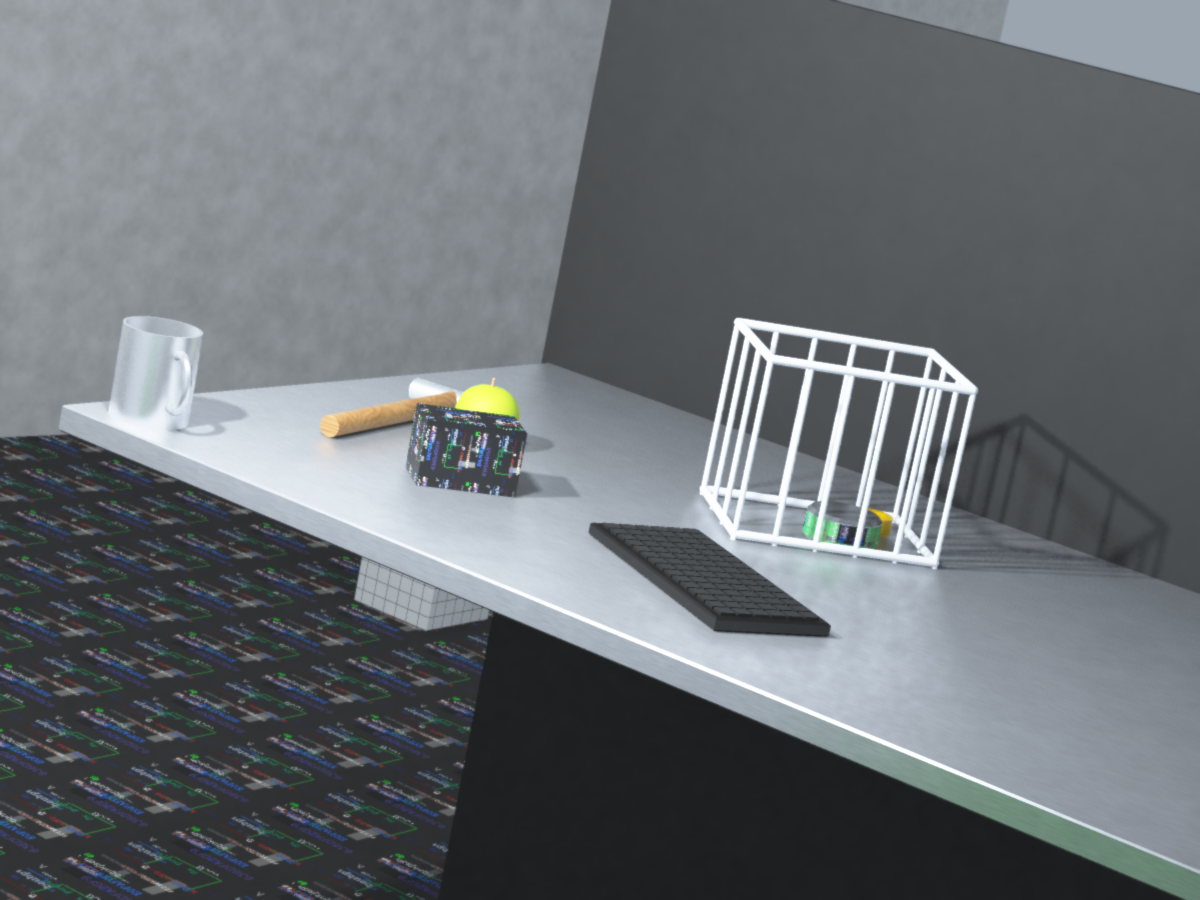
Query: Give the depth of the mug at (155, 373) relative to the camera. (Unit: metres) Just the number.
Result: 3.36
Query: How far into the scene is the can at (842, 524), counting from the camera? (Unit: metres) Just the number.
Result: 3.42
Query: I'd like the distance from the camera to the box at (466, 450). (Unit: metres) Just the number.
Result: 3.36
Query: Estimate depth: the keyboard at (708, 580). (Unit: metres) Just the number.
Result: 3.15
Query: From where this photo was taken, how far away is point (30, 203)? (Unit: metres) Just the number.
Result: 6.22
